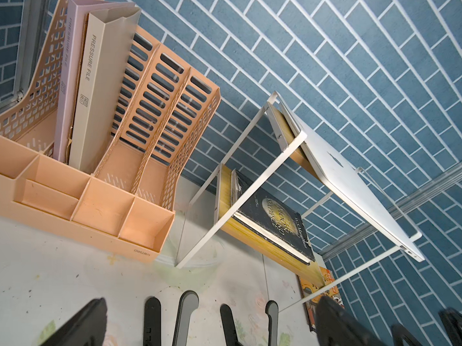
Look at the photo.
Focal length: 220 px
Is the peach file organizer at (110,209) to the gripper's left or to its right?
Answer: left
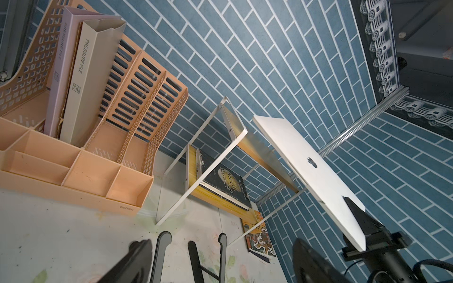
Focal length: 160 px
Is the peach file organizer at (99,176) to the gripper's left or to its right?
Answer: left
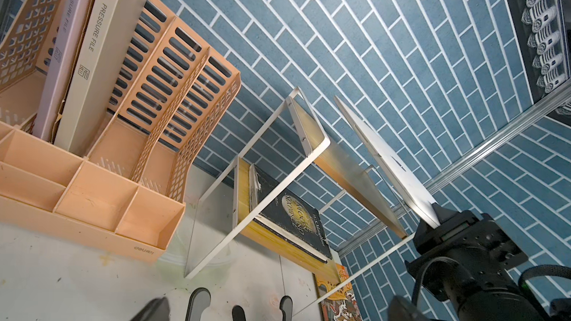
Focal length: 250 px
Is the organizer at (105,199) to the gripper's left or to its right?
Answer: left
